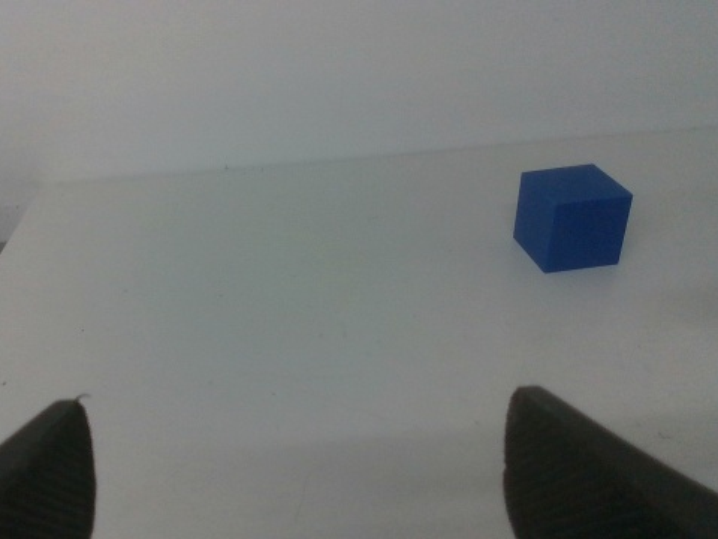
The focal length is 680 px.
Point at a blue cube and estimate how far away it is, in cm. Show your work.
Location: (573, 204)
Endpoints: (567, 168), (578, 266)
Apparent span = sqrt((578 - 567)^2 + (266 - 168)^2) = 99 px
Real span: about 6.4 cm
Distance = focal length * real span / apparent span = 680 * 6.4 / 99 = 44.0 cm
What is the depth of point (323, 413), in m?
0.34
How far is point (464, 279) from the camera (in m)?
0.44
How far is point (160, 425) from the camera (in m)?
0.35
